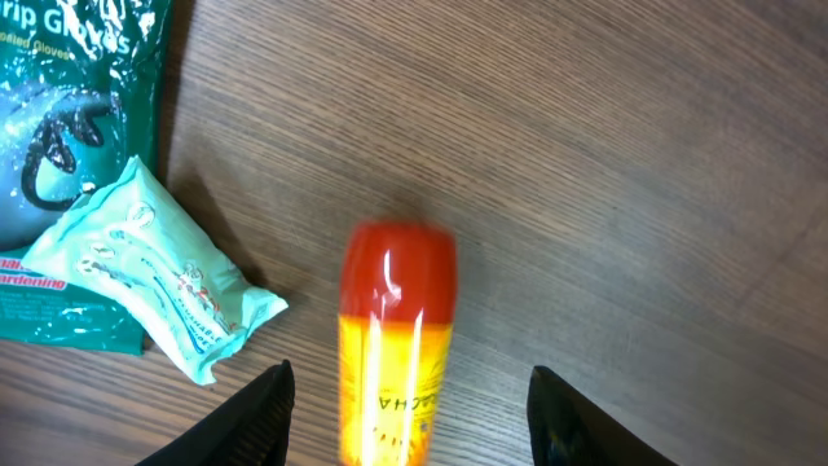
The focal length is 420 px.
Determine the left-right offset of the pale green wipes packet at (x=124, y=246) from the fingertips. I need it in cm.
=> 14.3 to the left
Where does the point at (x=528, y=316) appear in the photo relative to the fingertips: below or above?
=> Above
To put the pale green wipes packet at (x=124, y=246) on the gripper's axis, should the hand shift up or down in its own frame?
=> down
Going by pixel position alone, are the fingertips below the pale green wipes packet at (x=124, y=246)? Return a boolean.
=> True
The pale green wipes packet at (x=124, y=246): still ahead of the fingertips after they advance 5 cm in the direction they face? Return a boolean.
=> True
